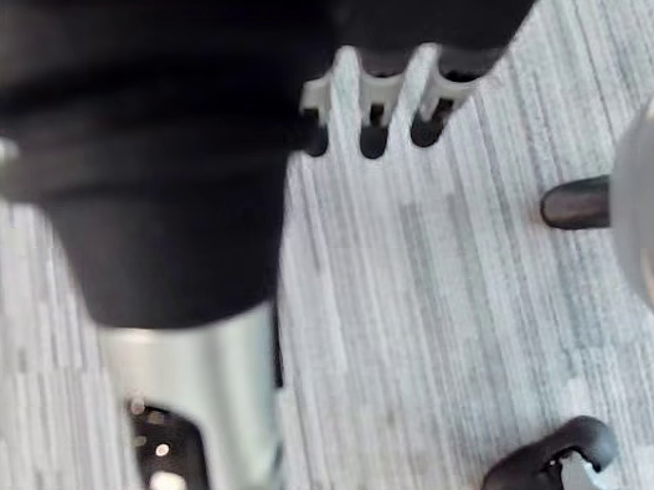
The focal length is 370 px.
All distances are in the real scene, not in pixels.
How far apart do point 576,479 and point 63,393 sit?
92.9 centimetres

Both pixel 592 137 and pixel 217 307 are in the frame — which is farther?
pixel 592 137

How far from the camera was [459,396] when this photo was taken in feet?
1.726

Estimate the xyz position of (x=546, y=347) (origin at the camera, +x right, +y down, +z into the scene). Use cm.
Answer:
(29.2, 13.7, 51.0)

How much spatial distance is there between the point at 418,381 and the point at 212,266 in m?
0.485

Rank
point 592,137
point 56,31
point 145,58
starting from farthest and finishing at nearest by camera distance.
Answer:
1. point 592,137
2. point 145,58
3. point 56,31

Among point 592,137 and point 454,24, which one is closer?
point 454,24

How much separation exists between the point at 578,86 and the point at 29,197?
2.014 ft

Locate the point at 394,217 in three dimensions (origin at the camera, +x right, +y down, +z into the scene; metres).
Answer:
(0.099, -0.041, 0.555)

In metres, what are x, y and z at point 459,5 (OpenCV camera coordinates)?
(0.039, -0.070, 0.110)

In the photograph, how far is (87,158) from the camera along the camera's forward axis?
0.103 m

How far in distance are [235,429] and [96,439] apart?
0.823m

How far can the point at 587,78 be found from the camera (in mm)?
503

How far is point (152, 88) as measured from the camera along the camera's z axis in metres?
0.100

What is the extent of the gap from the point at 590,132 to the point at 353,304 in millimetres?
393

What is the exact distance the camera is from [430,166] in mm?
547

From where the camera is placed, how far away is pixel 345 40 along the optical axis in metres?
0.119

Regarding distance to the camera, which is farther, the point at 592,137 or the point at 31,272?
the point at 31,272

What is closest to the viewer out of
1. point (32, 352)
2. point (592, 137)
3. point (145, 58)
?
point (145, 58)

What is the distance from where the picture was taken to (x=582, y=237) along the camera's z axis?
1.650ft

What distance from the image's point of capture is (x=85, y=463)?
0.753 meters

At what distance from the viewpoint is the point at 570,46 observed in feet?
1.679

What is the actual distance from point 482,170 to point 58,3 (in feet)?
1.775
